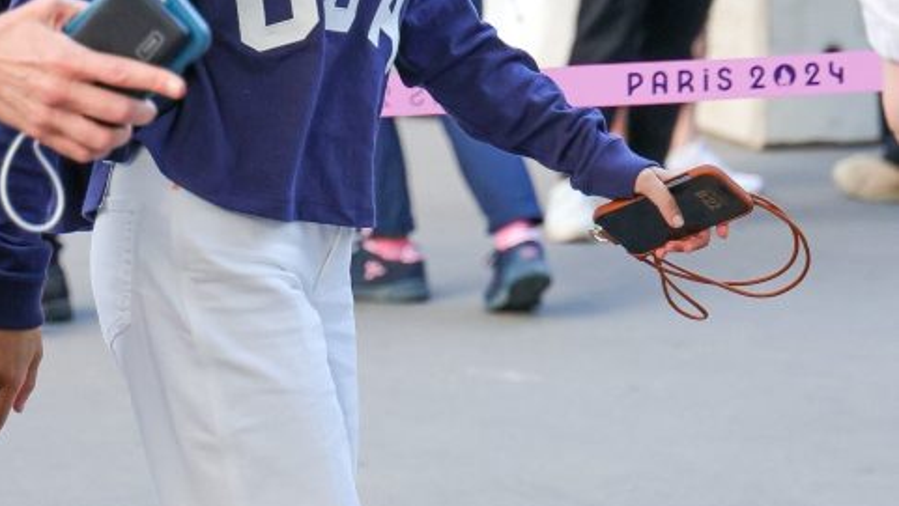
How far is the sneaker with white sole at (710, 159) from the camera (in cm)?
851.6
